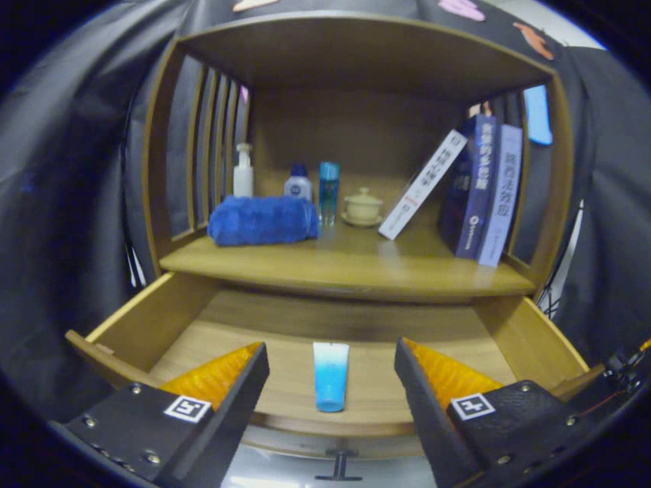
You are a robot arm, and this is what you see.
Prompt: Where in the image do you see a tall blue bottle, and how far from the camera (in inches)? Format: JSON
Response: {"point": [329, 190], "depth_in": 20.8}

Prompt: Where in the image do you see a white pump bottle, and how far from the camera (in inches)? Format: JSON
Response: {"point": [243, 171], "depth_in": 19.9}

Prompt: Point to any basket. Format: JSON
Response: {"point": null}

